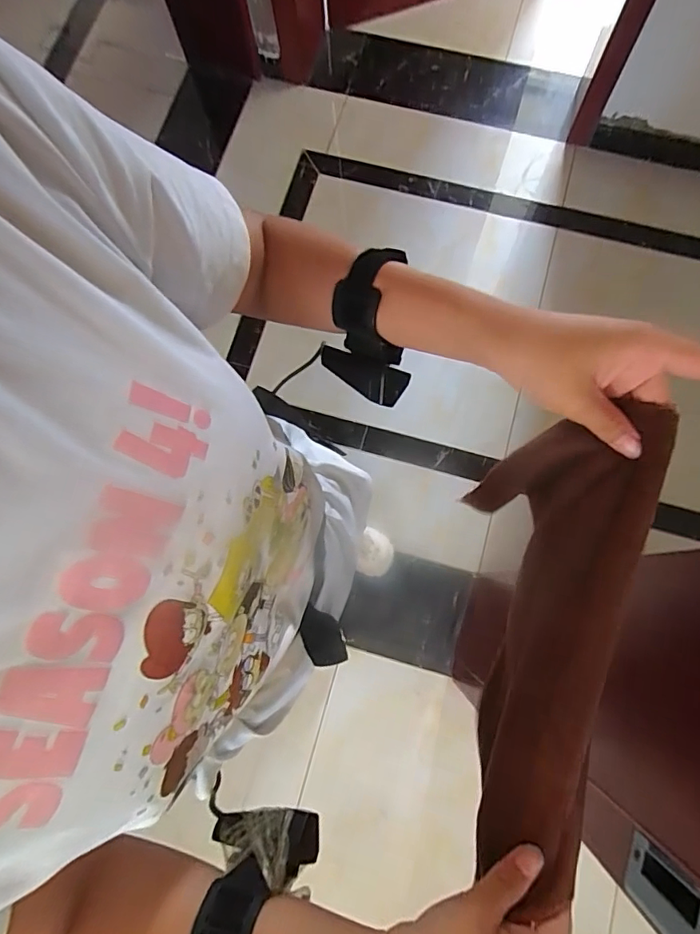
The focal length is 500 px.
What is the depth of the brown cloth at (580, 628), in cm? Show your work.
Endpoints: (626, 396), (510, 918)
True size ≈ 39.7 cm
Apparent size = √((626 - 510)² + (918 - 396)²) = 535 px
Depth = focal length × true size / apparent size = 500 × 39.7 / 535 = 37.1 cm
